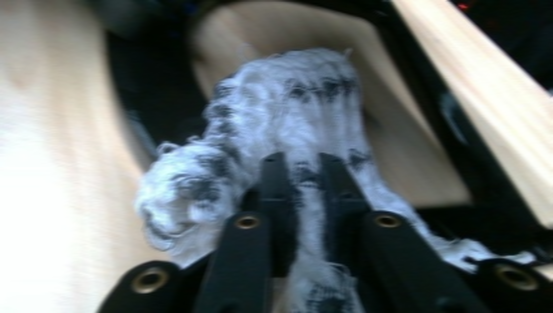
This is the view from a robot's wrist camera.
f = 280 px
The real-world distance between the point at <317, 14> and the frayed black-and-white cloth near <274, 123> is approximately 18 cm.
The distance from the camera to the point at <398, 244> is 6 cm.
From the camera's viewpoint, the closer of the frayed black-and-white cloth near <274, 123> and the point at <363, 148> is the frayed black-and-white cloth near <274, 123>.
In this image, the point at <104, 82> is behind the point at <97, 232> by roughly 3 cm.
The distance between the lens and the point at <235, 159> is 9 cm.
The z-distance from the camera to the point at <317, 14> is 24 cm.
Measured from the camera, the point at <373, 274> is 6 cm away.
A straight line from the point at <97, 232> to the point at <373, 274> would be 9 cm long.
